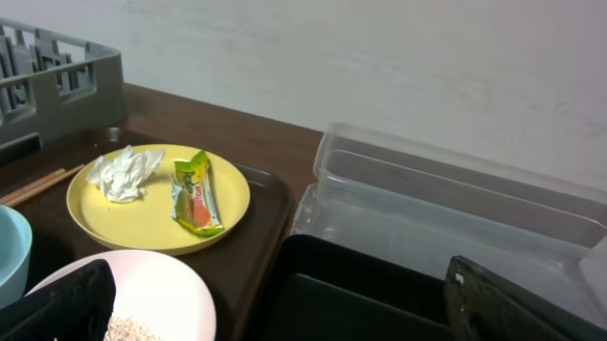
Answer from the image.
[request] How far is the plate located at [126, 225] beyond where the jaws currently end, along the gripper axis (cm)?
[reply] about 20.0 cm
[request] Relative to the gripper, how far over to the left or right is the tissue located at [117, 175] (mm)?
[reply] left: 168 mm
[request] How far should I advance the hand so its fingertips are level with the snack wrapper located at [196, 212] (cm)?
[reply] about 22.7 cm
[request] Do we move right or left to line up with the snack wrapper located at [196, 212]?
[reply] left
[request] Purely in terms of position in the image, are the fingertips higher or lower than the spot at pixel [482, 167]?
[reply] lower
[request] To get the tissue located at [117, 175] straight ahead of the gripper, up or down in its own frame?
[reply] down
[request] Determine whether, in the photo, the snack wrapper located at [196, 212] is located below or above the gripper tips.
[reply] above
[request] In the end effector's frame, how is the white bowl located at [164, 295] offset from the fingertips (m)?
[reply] left: 0.079 m; down: 0.115 m; forward: 0.109 m
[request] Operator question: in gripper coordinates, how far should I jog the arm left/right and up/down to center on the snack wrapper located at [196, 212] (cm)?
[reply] left: 8.1 cm; down: 12.0 cm
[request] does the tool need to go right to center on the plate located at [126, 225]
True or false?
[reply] false
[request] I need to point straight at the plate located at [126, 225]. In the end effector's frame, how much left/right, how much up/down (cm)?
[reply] left: 14.3 cm; down: 11.7 cm
